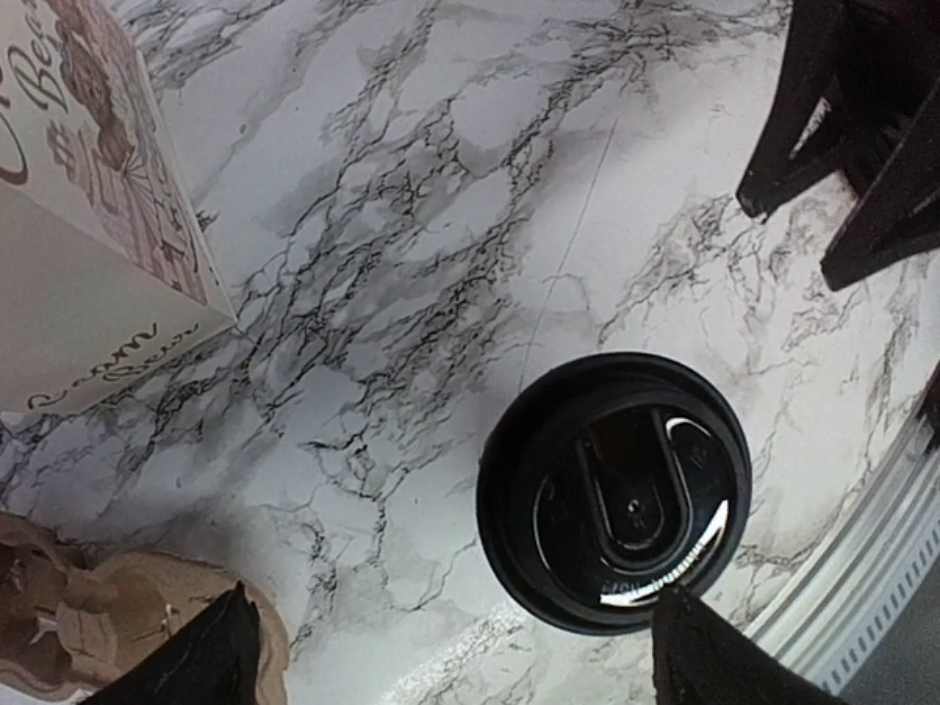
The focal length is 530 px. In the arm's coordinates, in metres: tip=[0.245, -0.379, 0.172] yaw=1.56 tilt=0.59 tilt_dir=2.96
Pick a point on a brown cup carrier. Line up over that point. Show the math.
Brown cup carrier: at (27, 626)
Going straight down, the gripper lands at: (419, 505)
Gap right in the picture ≈ -0.236 m
Gap up in the picture ≈ -0.088 m
Picture right, in the arm's axes = (cos(yaw), sin(yaw)) = (cos(1.56), sin(1.56)) = (0.011, 1.000)
Picture up, in the arm's axes = (-sin(yaw), cos(yaw)) = (-1.000, 0.011)
Move = gap right · picture right + gap up · picture up = -0.236 · (0.011, 1.000) + (-0.088) · (-1.000, 0.011) = (0.085, -0.237) m
Goal = tip + move = (0.245, -0.379) + (0.085, -0.237) = (0.330, -0.616) m
Distance to move = √(0.085² + (-0.237)²) = 0.252 m
Lined up already (within 0.02 m)? 0.252 ≥ 0.02, so no
